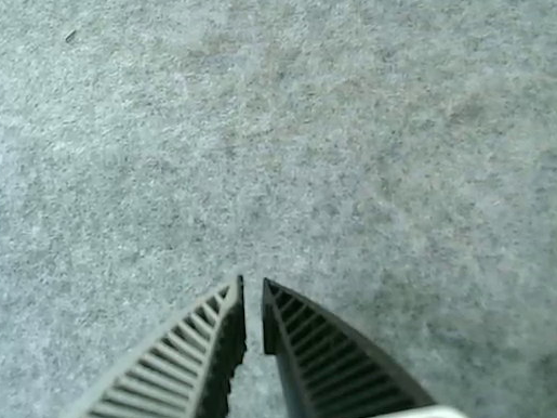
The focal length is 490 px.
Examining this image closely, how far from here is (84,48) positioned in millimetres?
212

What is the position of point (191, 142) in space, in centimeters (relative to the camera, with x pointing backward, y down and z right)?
(-19.3, -2.6, -3.4)

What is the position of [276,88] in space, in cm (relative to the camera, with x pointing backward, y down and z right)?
(-19.4, -4.8, -0.1)

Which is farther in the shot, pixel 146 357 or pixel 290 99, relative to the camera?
pixel 290 99

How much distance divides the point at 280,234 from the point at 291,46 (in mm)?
78

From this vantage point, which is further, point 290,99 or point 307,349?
point 290,99

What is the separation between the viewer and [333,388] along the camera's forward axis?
0.305ft

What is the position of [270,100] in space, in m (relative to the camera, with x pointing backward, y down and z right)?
(-0.193, -0.043, -0.003)

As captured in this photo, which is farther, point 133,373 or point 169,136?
point 169,136

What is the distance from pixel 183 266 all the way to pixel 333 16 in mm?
117

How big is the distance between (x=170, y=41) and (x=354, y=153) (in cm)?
9.1

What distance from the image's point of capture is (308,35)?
198 millimetres

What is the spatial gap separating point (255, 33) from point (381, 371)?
152 mm

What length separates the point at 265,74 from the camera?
7.74 inches

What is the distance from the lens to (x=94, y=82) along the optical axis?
0.206 metres

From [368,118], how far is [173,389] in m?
0.126

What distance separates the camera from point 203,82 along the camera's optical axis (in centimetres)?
20.0

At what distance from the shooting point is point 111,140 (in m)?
0.198

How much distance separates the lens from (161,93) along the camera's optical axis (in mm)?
201

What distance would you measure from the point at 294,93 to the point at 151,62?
6.2 cm

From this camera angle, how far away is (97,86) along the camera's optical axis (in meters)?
0.205
